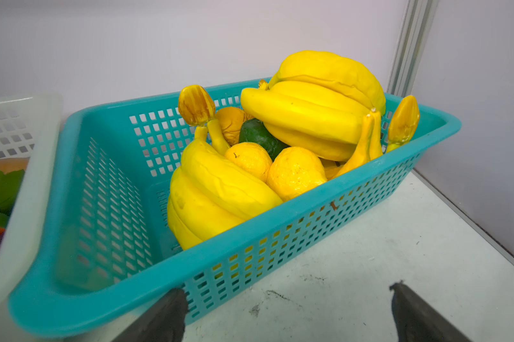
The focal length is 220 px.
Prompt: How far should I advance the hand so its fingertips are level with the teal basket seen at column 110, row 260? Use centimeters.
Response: 4 centimeters

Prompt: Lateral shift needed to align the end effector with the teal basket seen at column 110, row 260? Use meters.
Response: 0.11 meters to the left

